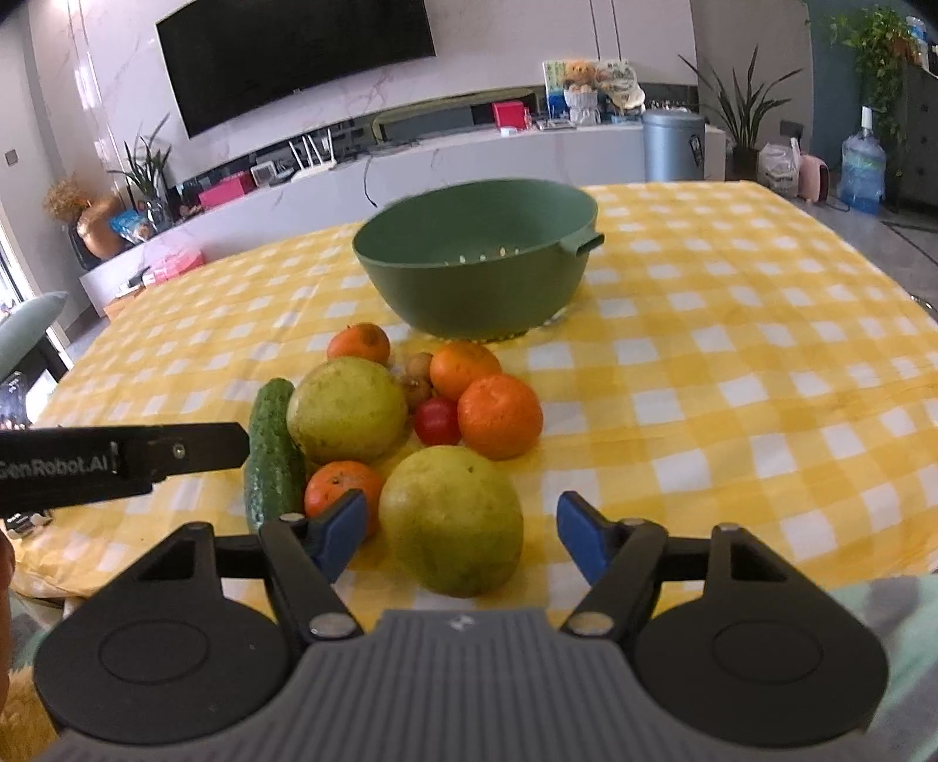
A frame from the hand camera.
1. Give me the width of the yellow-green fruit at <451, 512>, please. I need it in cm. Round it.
Approximately 6 cm
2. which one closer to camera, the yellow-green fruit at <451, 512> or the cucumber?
The yellow-green fruit
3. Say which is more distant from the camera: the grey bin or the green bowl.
The grey bin
